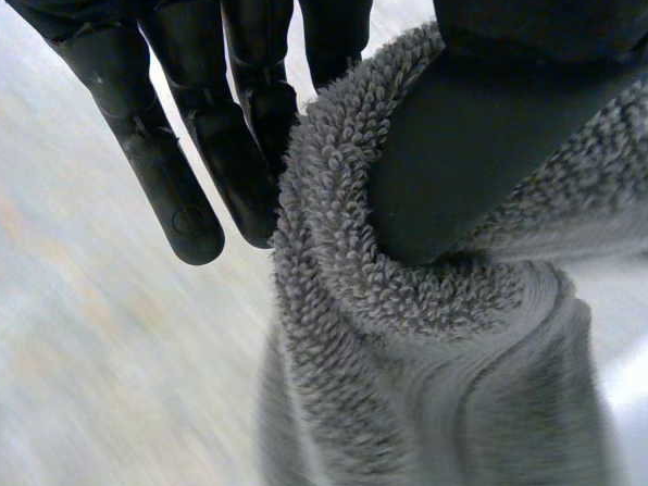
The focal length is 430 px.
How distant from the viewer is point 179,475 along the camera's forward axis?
489 mm

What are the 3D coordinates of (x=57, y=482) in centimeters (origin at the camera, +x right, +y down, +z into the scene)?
(-29.9, 26.9, 46.7)

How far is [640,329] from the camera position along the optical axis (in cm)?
65.0

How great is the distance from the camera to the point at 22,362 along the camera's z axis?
49.1 centimetres

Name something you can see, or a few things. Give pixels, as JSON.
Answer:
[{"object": "towel", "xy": [405, 398]}]

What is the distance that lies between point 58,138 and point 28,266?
0.177 m

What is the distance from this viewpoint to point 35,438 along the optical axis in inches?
18.65

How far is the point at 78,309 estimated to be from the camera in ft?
1.696

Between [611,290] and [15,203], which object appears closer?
[15,203]

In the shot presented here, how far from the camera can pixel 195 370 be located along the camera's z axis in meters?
0.522

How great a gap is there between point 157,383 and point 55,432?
120 mm

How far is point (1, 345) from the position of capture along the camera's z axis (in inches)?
19.37

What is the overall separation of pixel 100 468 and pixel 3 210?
0.339 metres

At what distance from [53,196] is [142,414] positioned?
0.301m

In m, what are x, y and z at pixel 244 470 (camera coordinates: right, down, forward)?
(-0.096, 0.273, 0.503)

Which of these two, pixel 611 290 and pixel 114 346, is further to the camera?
pixel 611 290

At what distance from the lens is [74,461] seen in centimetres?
47.5
